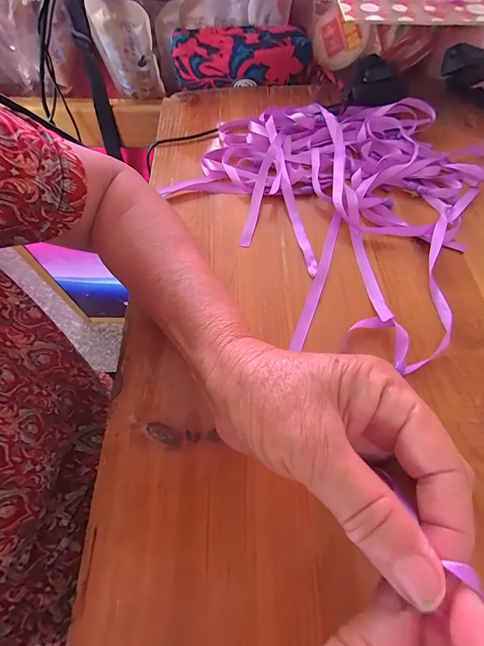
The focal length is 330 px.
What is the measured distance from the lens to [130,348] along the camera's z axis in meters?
0.28

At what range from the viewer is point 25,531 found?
0.881 ft

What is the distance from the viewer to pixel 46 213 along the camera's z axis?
224mm

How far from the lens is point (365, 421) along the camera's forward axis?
135 mm

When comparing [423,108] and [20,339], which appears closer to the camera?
[20,339]

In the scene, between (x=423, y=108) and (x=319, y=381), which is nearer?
(x=319, y=381)

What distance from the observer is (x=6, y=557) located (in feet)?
0.84

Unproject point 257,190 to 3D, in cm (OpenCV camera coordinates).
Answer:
(1.7, -14.0, 34.1)

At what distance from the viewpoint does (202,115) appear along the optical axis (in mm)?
422

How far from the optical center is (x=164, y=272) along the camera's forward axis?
0.697 feet

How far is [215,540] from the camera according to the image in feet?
0.69

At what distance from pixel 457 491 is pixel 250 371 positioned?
0.288 feet

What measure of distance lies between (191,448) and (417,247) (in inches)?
10.30

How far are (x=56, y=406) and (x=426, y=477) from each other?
0.996 feet

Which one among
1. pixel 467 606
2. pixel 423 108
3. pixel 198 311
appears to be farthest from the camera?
pixel 423 108

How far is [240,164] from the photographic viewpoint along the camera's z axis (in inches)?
13.99

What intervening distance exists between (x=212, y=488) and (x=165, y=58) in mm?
581

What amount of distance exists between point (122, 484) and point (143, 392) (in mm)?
61

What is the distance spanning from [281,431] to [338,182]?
0.908 ft

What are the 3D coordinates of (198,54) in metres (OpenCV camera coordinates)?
(-0.055, -0.342, 0.407)

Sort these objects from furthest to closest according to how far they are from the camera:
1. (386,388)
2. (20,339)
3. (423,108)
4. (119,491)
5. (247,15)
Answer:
(247,15), (423,108), (20,339), (119,491), (386,388)

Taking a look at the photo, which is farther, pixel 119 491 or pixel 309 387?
pixel 119 491

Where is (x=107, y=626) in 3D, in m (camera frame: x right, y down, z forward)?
(-0.073, 0.166, 0.196)
